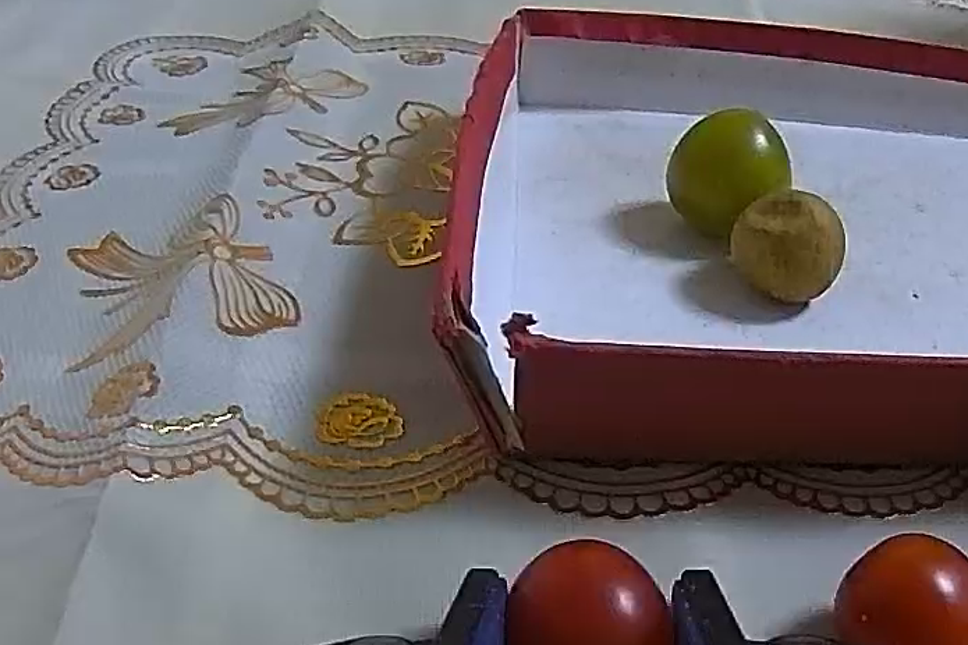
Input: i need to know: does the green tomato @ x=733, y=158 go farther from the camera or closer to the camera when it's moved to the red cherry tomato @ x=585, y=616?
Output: Closer.
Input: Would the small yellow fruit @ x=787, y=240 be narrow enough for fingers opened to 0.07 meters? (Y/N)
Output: Y.
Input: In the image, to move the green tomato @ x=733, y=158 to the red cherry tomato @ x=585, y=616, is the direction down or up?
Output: Down.
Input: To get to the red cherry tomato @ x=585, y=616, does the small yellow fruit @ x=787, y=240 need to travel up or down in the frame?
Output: Down.
